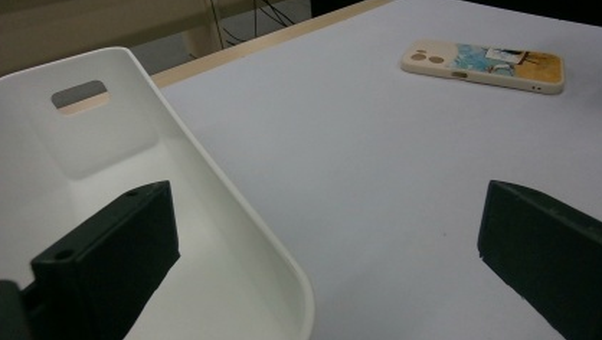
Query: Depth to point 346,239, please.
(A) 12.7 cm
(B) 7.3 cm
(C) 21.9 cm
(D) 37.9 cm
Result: (C) 21.9 cm
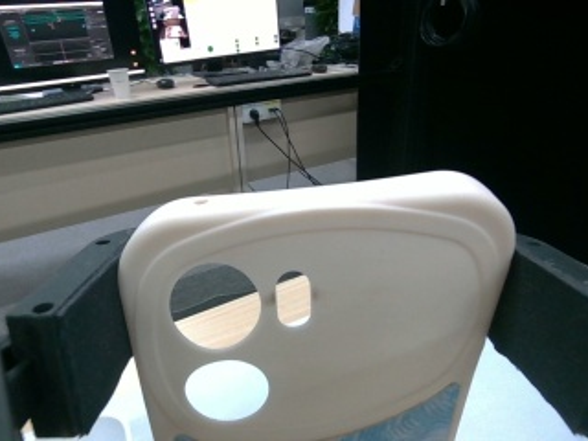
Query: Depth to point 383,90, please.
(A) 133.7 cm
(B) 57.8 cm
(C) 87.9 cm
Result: (A) 133.7 cm
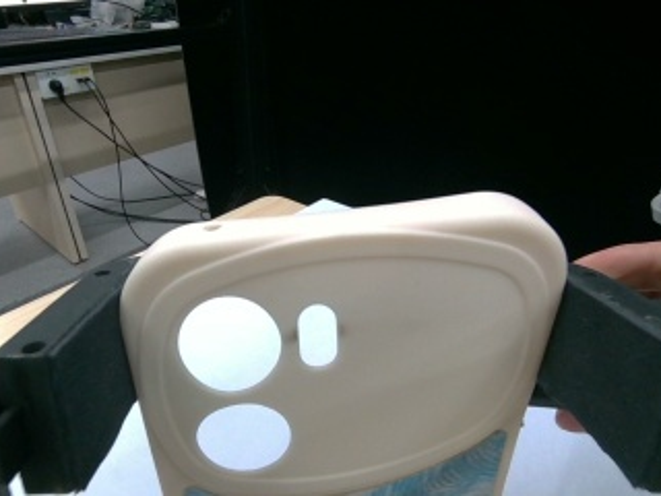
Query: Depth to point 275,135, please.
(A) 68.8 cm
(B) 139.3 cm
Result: (B) 139.3 cm
